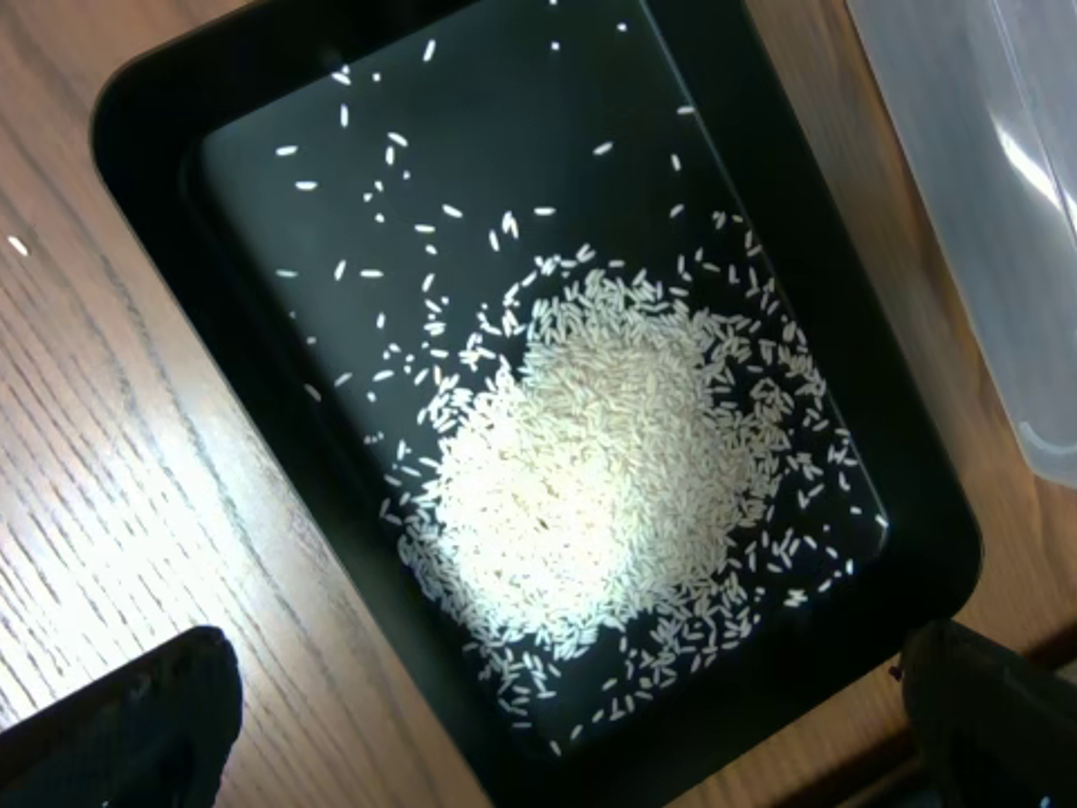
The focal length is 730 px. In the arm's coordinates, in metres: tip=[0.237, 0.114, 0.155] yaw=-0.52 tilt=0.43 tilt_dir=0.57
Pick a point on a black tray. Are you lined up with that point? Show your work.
Black tray: pixel (185, 144)
Where the gripper would land: (467, 466)
Gap right in the image ≈ -0.087 m
Gap up in the image ≈ 0.102 m
Image right, in the arm's axes = (cos(yaw), sin(yaw)) = (cos(-0.52), sin(-0.52)) = (0.868, -0.497)
Image up, in the arm's axes = (-sin(yaw), cos(yaw)) = (0.497, 0.868)
Move = gap right × image right + gap up × image up = -0.087 × (0.868, -0.497) + 0.102 × (0.497, 0.868) = (-0.025, 0.132) m
Goal = tip + move = (0.237, 0.114) + (-0.025, 0.132) = (0.212, 0.246) m
Length of the move = √((-0.025)² + 0.132²) = 0.134 m
Lined up (within 0.02 m)? 0.134 ≥ 0.02, so no
